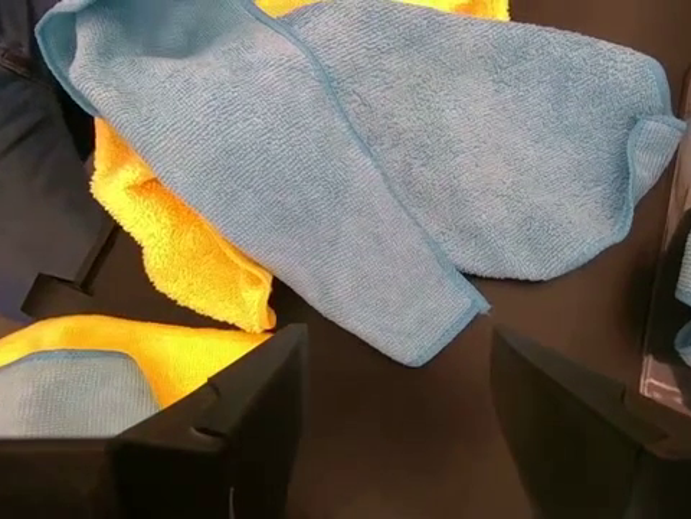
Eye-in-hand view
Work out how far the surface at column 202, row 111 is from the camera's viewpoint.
About 8.2in
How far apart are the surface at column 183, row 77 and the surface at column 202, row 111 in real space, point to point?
About 0.8in
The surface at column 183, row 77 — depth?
About 8.4in
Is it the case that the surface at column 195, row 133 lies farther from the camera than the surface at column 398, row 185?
No
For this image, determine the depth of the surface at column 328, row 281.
About 9.1in
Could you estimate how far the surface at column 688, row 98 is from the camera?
About 10.2in
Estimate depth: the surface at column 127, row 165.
About 9.0in
